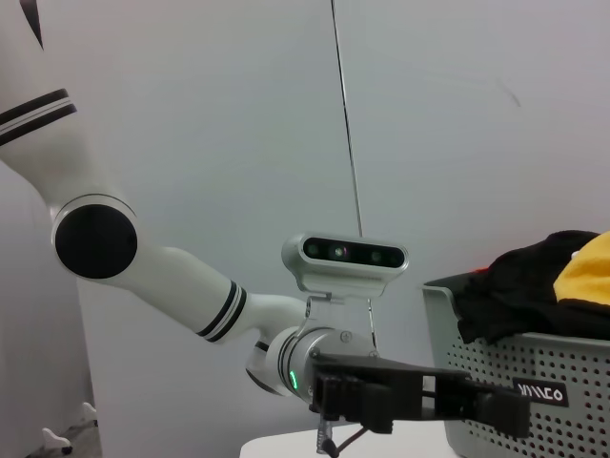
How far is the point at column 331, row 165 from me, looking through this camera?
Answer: The point at column 331, row 165 sits about 86.1 cm away.
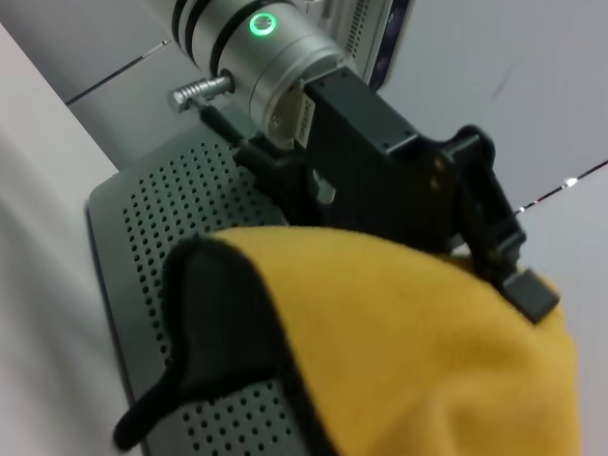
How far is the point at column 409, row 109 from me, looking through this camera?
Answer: The point at column 409, row 109 sits about 77.8 cm away.
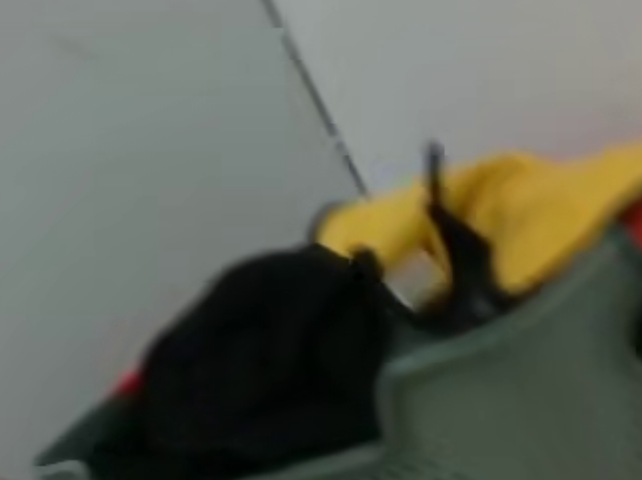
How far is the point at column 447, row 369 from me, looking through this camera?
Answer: The point at column 447, row 369 sits about 53.6 cm away.
